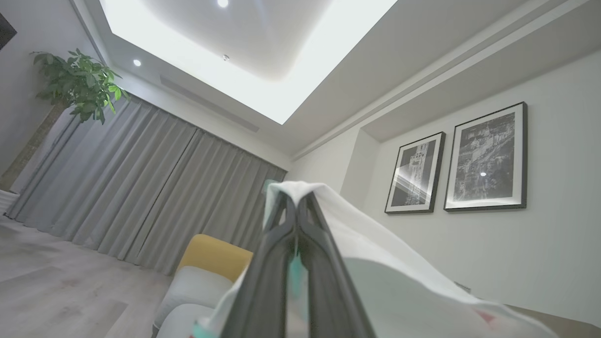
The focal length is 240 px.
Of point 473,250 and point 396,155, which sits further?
point 396,155

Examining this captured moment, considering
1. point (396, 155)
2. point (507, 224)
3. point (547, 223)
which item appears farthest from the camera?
point (396, 155)

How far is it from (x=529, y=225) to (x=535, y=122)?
0.570 metres

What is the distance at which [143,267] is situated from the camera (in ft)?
9.810

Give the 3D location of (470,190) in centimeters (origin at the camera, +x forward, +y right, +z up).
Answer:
(136.8, 96.8, -12.4)

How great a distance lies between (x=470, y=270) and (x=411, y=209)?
1.803 feet

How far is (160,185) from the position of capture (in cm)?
329.1

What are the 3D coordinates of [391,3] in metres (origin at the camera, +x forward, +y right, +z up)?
(1.601, 0.598, 1.090)

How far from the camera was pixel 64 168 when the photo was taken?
2849 mm

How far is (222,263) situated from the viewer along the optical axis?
2666mm

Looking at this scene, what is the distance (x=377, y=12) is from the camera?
1.709 metres

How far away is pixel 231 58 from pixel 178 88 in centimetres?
118.2

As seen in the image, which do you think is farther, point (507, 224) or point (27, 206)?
point (27, 206)

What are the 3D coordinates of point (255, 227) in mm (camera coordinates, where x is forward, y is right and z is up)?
(3729, -698, -909)

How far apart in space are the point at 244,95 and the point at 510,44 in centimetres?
267.7

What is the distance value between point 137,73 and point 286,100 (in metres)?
2.234

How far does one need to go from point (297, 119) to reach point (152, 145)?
2088 millimetres

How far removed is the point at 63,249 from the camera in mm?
2335

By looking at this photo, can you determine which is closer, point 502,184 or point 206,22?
point 502,184

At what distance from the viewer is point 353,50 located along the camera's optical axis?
1.979 metres

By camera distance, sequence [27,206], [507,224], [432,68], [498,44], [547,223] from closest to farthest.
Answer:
[547,223], [507,224], [498,44], [432,68], [27,206]

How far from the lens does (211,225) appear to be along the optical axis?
347.5 cm

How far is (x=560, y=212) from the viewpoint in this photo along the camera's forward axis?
0.977 metres
